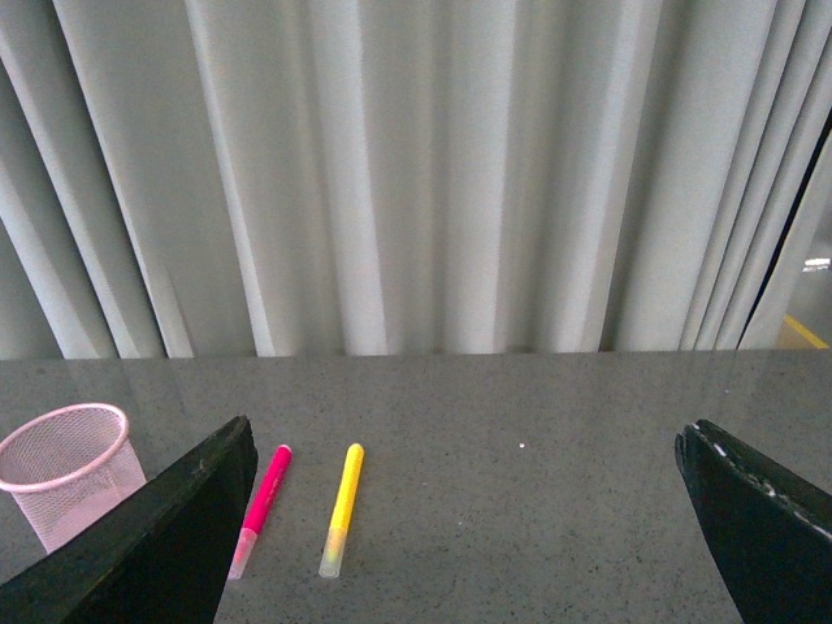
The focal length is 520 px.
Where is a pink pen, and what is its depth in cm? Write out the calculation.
Position in the image: (255, 519)
Opposite edges: (229, 579), (286, 446)
Apparent size = √((286 - 229)² + (579 - 446)²) = 145 px
Actual size ≈ 13.1 cm
Depth = focal length × actual size / apparent size = 520 × 13.1 / 145 = 47.0 cm
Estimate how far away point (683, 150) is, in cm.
53.4
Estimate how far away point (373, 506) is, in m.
0.449
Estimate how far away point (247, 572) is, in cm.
39.4
